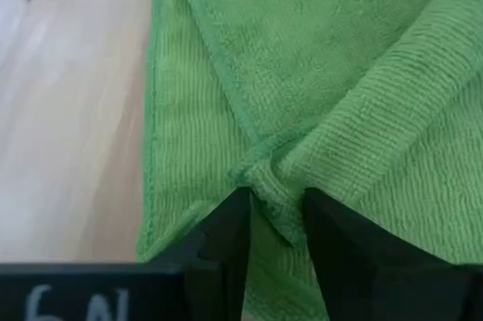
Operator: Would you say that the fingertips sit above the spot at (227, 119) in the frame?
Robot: No.
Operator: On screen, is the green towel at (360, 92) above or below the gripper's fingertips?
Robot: In the picture, the green towel at (360, 92) is above the gripper's fingertips.
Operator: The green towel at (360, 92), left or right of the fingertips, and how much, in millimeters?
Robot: Lining my fingers up with the green towel at (360, 92) takes a sideways move of 28mm right.
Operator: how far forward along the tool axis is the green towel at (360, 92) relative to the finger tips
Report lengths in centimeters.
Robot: Only counting the approach direction, the green towel at (360, 92) is forward of the fingertip plane by 1.3cm.
